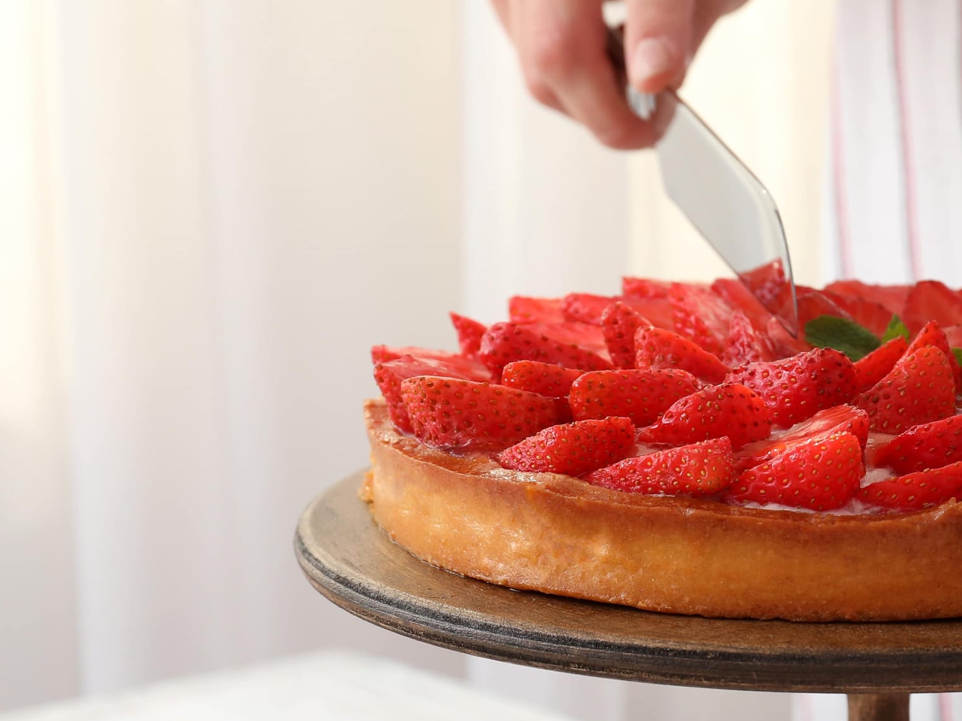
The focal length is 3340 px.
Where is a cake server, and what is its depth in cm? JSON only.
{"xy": [720, 196], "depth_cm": 102.6}
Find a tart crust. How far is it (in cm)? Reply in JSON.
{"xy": [870, 545], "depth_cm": 80.6}
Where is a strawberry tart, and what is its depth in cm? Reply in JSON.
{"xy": [870, 450], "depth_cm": 85.2}
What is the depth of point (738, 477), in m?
0.829
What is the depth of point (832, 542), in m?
0.806
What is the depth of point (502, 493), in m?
0.830
